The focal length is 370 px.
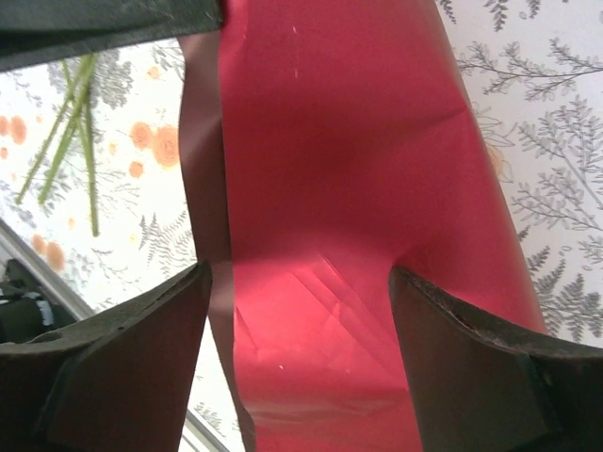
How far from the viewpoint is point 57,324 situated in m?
0.516

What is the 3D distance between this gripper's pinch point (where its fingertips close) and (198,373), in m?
0.323

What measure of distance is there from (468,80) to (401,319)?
7.78 inches

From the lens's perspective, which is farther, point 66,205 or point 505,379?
point 66,205

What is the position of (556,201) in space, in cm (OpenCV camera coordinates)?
(16.6, -1.5, 24.1)

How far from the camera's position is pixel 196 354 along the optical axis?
130 mm

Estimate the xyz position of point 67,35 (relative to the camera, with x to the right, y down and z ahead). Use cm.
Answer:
(-6.0, -4.8, 9.3)

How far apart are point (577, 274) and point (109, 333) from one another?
0.276m

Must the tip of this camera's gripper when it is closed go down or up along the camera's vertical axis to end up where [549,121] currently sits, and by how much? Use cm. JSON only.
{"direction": "up", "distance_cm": 8.6}

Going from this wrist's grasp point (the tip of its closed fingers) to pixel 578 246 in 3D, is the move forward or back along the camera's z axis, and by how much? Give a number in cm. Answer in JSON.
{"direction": "forward", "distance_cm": 9.0}

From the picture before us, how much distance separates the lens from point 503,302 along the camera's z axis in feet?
0.473

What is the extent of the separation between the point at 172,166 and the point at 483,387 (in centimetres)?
37.1

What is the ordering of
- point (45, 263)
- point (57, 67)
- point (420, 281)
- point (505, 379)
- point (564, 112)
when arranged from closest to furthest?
point (505, 379)
point (420, 281)
point (564, 112)
point (57, 67)
point (45, 263)

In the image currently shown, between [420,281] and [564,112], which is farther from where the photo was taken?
[564,112]

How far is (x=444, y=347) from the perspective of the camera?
0.304ft

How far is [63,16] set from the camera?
0.091 metres

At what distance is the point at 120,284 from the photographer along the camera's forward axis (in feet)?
1.488

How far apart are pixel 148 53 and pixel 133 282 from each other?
0.845ft

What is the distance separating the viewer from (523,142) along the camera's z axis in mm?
245

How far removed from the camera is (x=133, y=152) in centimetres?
41.1

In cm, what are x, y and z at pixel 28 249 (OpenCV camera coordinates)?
(-40.4, 3.6, 53.9)

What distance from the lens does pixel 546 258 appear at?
0.248 m

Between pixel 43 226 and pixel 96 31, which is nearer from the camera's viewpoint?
pixel 96 31

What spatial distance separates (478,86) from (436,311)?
0.697ft

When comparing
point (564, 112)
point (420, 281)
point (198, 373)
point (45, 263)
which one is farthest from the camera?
point (45, 263)

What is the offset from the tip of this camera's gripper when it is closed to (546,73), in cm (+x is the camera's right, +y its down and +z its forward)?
(15.7, -11.5, 8.5)

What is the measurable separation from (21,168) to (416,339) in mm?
603
